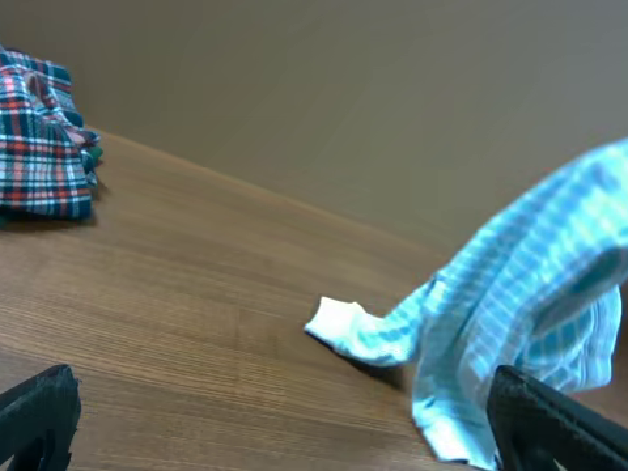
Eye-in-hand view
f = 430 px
Query: Which has the larger depth value, the spot at (33, 221) or the pale blue-white striped garment at (522, 314)?
Result: The spot at (33, 221).
Query: distance from camera to the spot at (62, 310)?
Result: 29.3 centimetres.
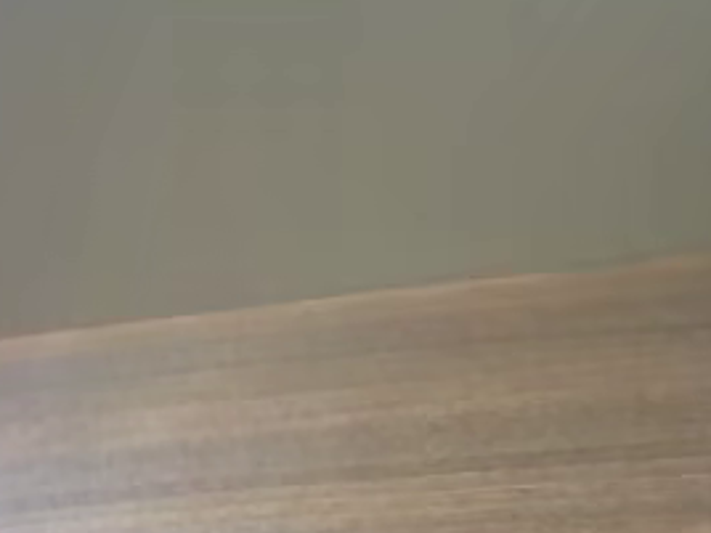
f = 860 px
Query: Which has the larger depth value, the spot at (441, 377) or the spot at (9, 197)?
Result: The spot at (9, 197).
Query: distance from camera to the plain wall at (462, 49)?
Result: 56.0 centimetres.
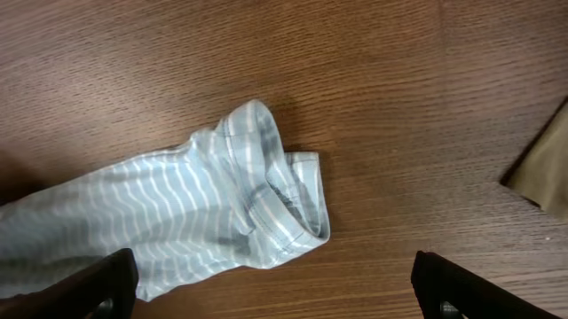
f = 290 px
Query: Which has the larger depth value, the folded hem at (265, 185) or the spot at (54, 240)?
Result: The spot at (54, 240).
Query: distance from camera to the spot at (516, 193)?
Result: 19.0 centimetres.
